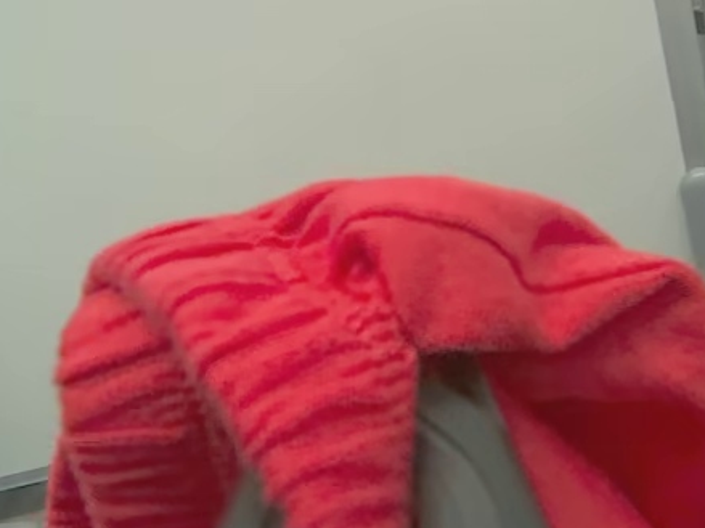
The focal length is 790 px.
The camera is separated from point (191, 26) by 0.726 m.
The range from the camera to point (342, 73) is 0.735 m.
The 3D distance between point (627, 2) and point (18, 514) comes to 0.940 m.
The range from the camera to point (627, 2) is 0.685 m.
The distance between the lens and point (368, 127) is 0.757 m.
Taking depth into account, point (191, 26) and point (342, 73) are 0.148 m apart.
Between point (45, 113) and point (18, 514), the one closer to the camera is point (45, 113).
